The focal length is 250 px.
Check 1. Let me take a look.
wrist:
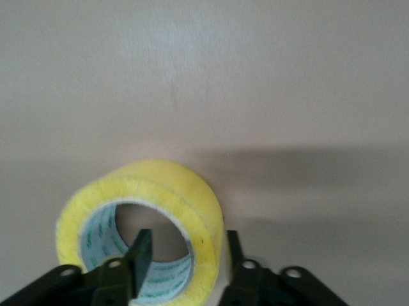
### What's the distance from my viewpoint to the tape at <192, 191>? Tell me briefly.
Approximately 16.2 centimeters.

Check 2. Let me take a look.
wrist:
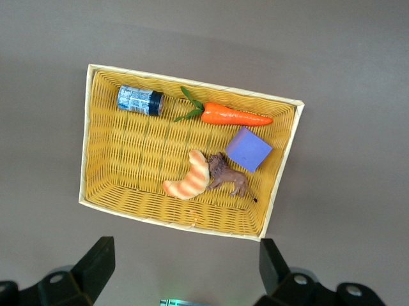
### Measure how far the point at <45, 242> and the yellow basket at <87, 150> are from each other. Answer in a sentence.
The distance is about 30.1 centimeters.

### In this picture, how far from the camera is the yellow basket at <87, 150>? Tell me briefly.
Depth: 47.7 centimeters.

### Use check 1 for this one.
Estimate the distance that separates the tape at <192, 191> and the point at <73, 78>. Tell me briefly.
Roughly 13.4 centimeters.

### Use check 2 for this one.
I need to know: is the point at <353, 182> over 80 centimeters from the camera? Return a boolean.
false

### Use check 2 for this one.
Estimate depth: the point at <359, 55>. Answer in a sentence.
It's roughly 47.5 centimeters from the lens.

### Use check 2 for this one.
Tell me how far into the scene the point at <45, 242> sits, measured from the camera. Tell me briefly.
59.9 centimeters.

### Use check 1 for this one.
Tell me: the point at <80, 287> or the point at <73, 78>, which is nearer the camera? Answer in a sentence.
The point at <80, 287> is closer to the camera.

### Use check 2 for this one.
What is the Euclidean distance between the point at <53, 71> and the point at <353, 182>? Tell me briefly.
Looks like 67.3 centimeters.

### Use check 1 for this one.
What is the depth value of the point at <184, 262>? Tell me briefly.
Approximately 19.9 centimeters.

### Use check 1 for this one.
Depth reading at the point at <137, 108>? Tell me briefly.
Roughly 19.4 centimeters from the viewpoint.

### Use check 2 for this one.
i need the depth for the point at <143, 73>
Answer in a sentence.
It's about 43.1 centimeters away.

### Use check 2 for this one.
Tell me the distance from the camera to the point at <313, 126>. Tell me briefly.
Looks like 50.9 centimeters.

